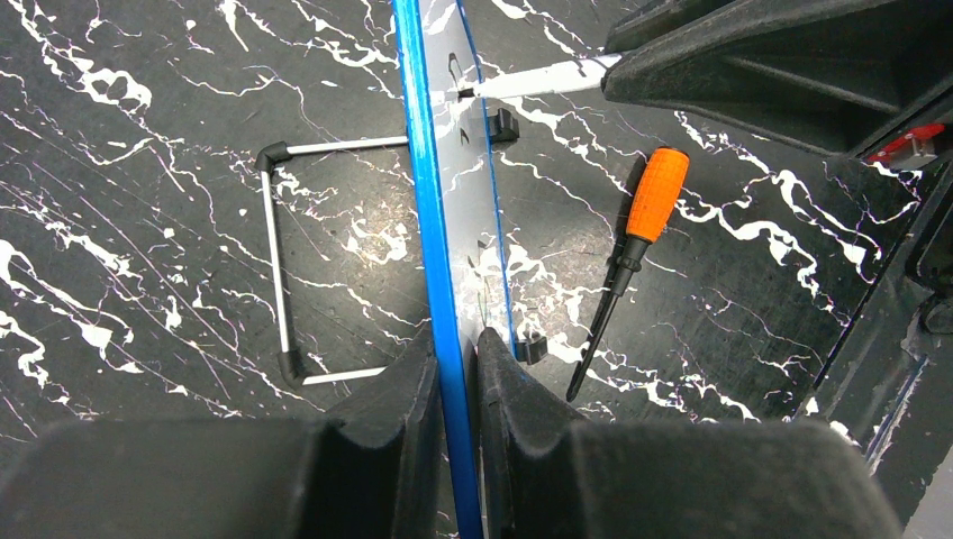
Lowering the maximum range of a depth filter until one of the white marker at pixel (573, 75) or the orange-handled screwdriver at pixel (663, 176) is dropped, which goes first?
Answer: the orange-handled screwdriver
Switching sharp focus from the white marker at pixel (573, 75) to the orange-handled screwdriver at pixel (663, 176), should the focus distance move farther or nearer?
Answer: farther
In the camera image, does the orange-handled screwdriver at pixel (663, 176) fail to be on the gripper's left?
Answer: yes
